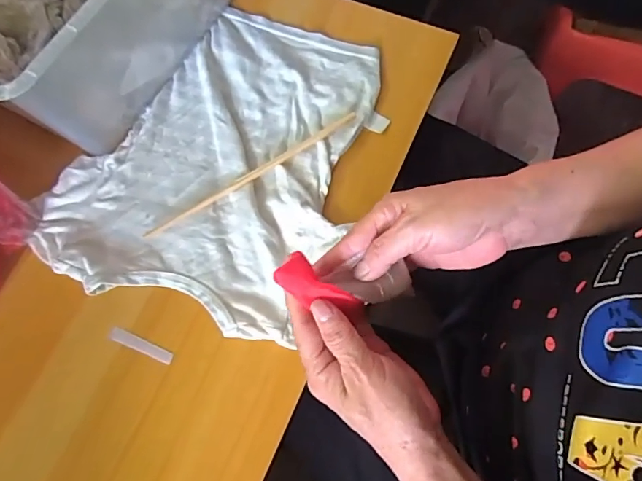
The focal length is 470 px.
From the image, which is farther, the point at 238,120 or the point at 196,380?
the point at 238,120

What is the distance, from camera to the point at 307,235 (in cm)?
42.9

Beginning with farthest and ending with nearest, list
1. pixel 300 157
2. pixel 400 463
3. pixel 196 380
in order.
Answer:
pixel 300 157
pixel 196 380
pixel 400 463

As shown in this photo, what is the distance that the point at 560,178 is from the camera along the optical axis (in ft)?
1.027

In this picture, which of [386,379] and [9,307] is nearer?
[386,379]

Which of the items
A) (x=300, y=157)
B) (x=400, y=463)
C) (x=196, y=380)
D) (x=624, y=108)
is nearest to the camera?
(x=400, y=463)

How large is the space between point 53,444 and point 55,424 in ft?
0.052

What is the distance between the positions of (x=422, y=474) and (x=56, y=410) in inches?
11.81

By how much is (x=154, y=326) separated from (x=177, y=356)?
3.4 centimetres

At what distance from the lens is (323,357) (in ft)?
1.050

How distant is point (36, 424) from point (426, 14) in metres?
1.038

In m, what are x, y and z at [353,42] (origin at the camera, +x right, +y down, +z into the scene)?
(0.035, -0.209, 0.501)

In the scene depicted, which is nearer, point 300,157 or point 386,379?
point 386,379

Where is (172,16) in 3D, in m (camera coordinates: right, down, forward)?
(-0.150, -0.227, 0.485)

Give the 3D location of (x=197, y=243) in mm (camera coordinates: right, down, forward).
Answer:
(-111, 2, 433)

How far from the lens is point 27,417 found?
15.76 inches

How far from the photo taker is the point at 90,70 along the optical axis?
1.489 ft

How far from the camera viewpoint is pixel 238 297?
41.4cm

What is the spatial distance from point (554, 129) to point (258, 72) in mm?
552

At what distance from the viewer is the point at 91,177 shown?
458 mm

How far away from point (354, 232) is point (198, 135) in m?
0.222

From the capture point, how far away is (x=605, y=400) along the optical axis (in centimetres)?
23.5

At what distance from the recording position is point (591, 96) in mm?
1019
